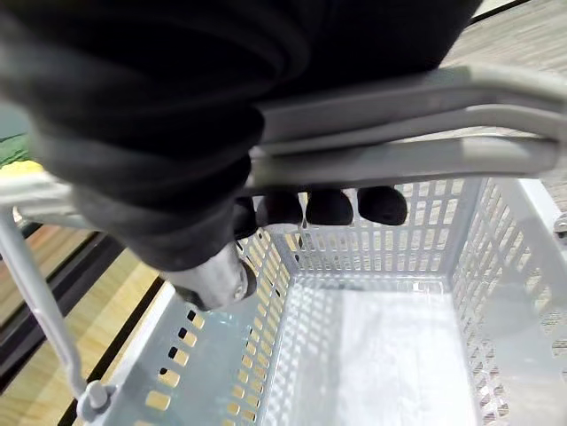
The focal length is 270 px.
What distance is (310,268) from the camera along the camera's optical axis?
0.40 meters

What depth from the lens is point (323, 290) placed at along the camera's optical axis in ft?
1.27

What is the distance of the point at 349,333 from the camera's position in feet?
1.12

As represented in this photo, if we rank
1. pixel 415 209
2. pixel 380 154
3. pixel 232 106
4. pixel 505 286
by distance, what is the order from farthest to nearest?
pixel 415 209 > pixel 505 286 > pixel 380 154 > pixel 232 106

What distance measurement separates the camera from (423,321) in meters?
0.32

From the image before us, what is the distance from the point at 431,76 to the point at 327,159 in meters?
0.03

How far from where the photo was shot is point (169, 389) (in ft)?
0.63

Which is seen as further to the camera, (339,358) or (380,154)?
(339,358)

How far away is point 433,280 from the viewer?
13.60 inches

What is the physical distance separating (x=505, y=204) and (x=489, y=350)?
132mm

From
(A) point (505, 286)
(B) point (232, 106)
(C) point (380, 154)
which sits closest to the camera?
(B) point (232, 106)

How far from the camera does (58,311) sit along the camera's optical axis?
12.6 centimetres

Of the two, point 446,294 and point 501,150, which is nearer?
point 501,150

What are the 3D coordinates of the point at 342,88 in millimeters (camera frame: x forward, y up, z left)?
(67, 34, -17)

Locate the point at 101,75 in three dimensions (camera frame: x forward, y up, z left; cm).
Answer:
(4.0, 2.2, 2.6)

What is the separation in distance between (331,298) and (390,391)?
0.411ft

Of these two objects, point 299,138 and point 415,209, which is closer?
point 299,138

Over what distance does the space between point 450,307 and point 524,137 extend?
12.38 inches

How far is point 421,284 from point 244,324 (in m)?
0.23

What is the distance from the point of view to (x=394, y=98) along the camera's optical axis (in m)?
0.06

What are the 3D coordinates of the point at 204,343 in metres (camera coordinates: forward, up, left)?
(0.228, -0.102, 0.061)

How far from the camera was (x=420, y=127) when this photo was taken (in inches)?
2.71

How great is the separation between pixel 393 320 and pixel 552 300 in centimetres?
20.2
